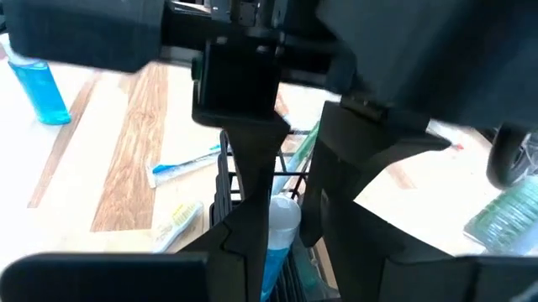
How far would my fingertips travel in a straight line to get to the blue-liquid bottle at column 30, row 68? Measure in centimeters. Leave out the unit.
28.5

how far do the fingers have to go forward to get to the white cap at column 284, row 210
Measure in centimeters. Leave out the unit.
2.6

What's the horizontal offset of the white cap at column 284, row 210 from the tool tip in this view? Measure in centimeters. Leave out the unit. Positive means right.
-0.3

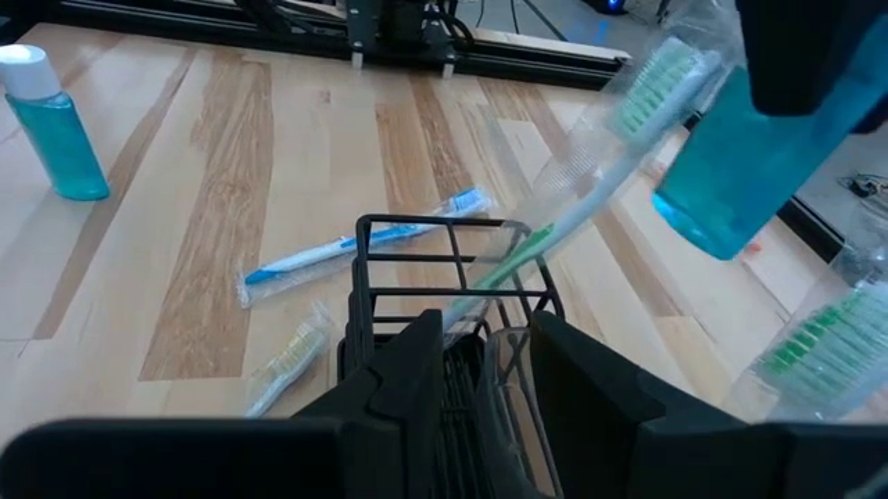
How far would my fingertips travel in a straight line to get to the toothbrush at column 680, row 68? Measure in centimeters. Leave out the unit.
8.3

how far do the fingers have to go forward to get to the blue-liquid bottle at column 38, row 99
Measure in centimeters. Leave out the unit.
15.9

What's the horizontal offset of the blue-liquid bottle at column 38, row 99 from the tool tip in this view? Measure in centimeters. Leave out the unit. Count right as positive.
-23.1

